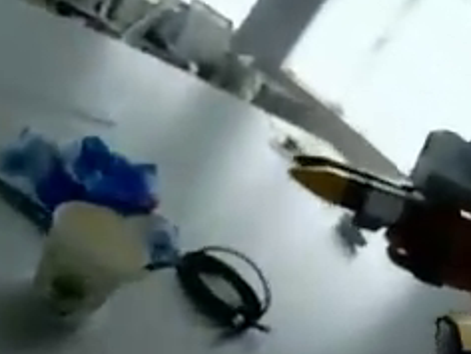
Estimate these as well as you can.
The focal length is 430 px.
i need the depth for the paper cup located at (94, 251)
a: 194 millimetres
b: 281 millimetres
b
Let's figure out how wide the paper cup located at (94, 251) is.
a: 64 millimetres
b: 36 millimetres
a
